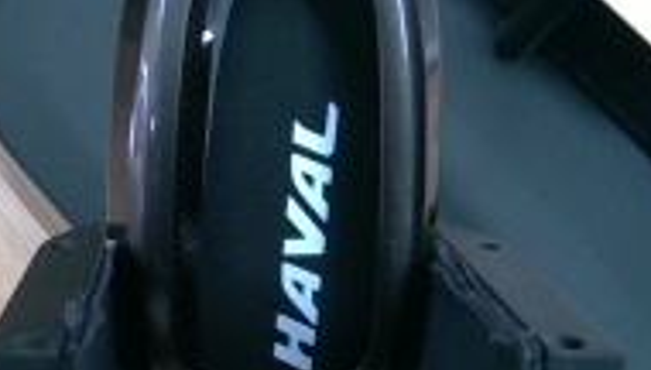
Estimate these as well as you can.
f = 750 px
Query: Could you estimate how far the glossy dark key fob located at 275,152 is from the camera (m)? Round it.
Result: 0.09 metres
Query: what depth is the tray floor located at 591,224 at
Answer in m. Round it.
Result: 0.24 metres
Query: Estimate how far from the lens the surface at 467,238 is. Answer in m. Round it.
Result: 0.10 metres
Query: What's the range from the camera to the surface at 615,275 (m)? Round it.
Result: 0.24 metres
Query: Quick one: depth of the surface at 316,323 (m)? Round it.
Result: 0.09 metres
